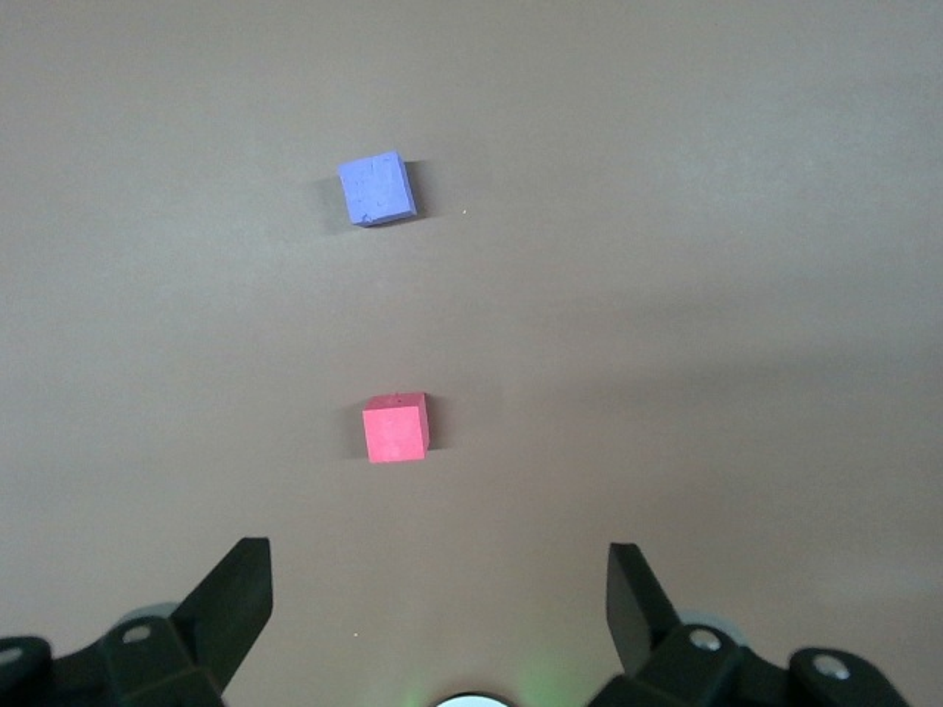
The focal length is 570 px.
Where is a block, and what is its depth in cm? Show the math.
Pixel: (377, 192)
Endpoints: (344, 198), (408, 182)
Span in pixels = √((408 − 344)² + (198 − 182)²) = 66 px
Real span ≈ 6.6 cm
Distance = focal length × real span / span in pixels = 570 × 6.6 / 66 = 57.0 cm
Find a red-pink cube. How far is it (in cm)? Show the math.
Pixel: (394, 419)
Endpoints: (393, 393), (398, 460)
Span in pixels = √((398 − 393)² + (460 − 393)²) = 67 px
Real span ≈ 7.4 cm
Distance = focal length × real span / span in pixels = 570 × 7.4 / 67 = 63.0 cm
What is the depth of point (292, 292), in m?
0.64
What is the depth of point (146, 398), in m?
0.67
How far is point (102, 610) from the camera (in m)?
0.71
